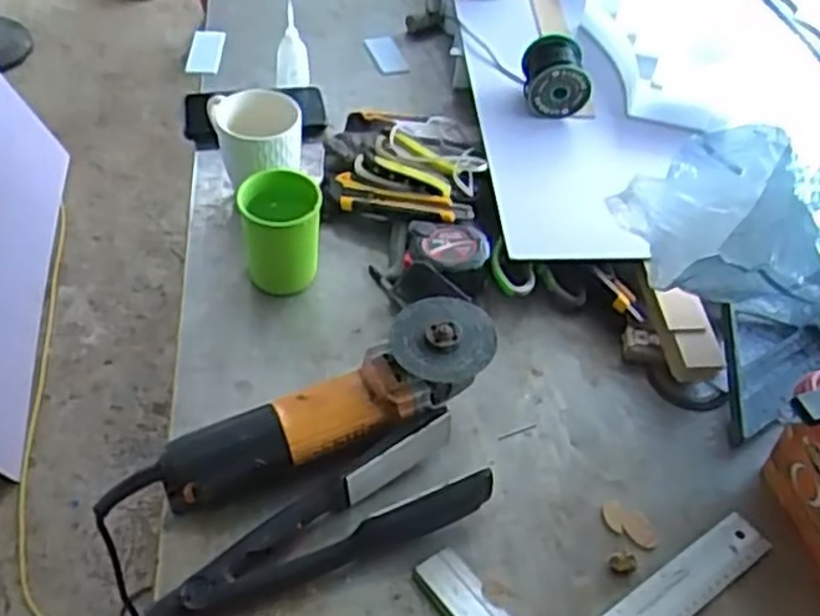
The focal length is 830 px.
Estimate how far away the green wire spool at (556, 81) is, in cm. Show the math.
Edges: (556, 34), (556, 118)
Actual size ≈ 9.7 cm
Apparent size = 118 - 34 = 84 px
Distance from the camera = focal length * actual size / apparent size = 830 * 9.7 / 84 = 95.8 cm
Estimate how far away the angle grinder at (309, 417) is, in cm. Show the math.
Edges: (101, 515), (473, 303)
Actual size ≈ 34.5 cm
Apparent size = sqrt((473 - 101)^2 + (515 - 303)^2) = 428 px
Distance from the camera = focal length * actual size / apparent size = 830 * 34.5 / 428 = 66.9 cm
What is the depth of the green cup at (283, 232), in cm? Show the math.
Edges: (278, 168), (278, 295)
Actual size ≈ 12.4 cm
Apparent size = 295 - 168 = 127 px
Distance from the camera = focal length * actual size / apparent size = 830 * 12.4 / 127 = 81.0 cm
